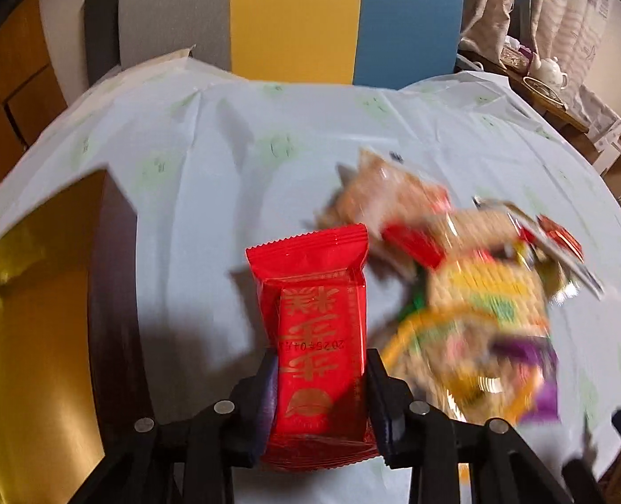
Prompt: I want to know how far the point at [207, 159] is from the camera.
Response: Its depth is about 222 mm.

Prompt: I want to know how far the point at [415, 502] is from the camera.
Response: Its depth is about 42 mm.

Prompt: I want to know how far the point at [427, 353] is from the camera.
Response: Its depth is about 120 mm.

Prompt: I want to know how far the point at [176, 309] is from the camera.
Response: Its depth is about 149 mm.

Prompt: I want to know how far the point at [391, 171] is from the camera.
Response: Its depth is about 184 mm.

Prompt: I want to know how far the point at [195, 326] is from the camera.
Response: Its depth is about 144 mm.

